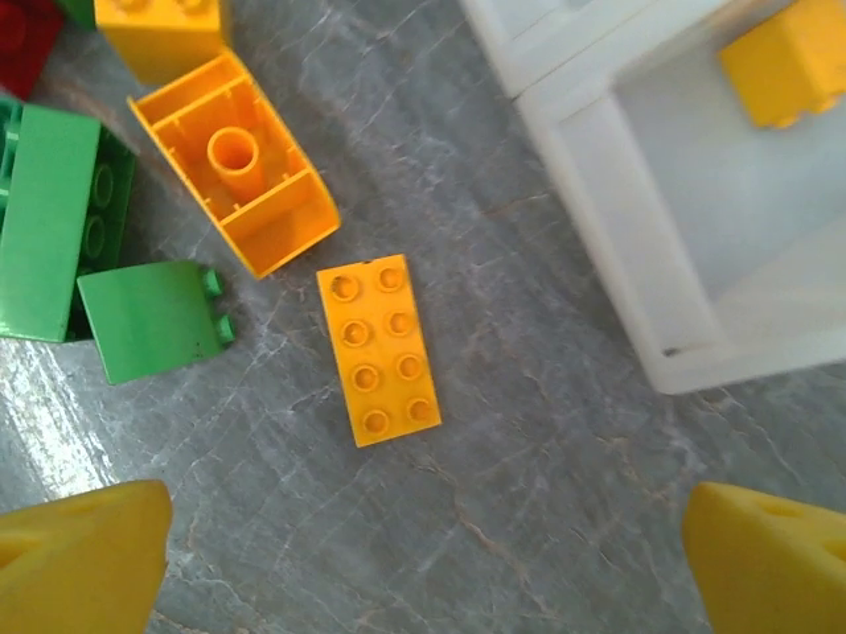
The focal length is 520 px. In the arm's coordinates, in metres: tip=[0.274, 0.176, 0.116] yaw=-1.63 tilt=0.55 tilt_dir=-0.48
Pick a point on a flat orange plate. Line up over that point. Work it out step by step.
Flat orange plate: pixel (380, 348)
Spot straight below the gripper: (368, 425)
Error right in the picture ≈ 0.004 m
Error up in the picture ≈ 0.027 m
Picture right, in the arm's axes = (cos(yaw), sin(yaw)) = (cos(-1.63), sin(-1.63)) = (-0.059, -0.998)
Picture up, in the arm's axes = (-sin(yaw), cos(yaw)) = (0.998, -0.059)
Move = error right * picture right + error up * picture up = 0.004 * (-0.059, -0.998) + 0.027 * (0.998, -0.059) = (0.027, -0.006) m
Target = tip + move = (0.274, 0.176) + (0.027, -0.006) = (0.301, 0.170) m
Length of the move = sqrt(0.027^2 + (-0.006)^2) = 0.028 m
Already lined up (within 0.02 m)? 0.028 >= 0.02, so no
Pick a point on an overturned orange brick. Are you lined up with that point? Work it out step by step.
Overturned orange brick: pixel (238, 165)
Spot straight below the gripper: (368, 425)
Error right in the picture ≈ -0.041 m
Error up in the picture ≈ 0.081 m
Picture right, in the arm's axes = (cos(yaw), sin(yaw)) = (cos(-1.63), sin(-1.63)) = (-0.059, -0.998)
Picture up, in the arm's axes = (-sin(yaw), cos(yaw)) = (0.998, -0.059)
Move = error right * picture right + error up * picture up = -0.041 * (-0.059, -0.998) + 0.081 * (0.998, -0.059) = (0.083, 0.036) m
Target = tip + move = (0.274, 0.176) + (0.083, 0.036) = (0.357, 0.212) m
Length of the move = sqrt(0.083^2 + 0.036^2) = 0.090 m
Lined up (within 0.02 m)? 0.090 >= 0.02, so no
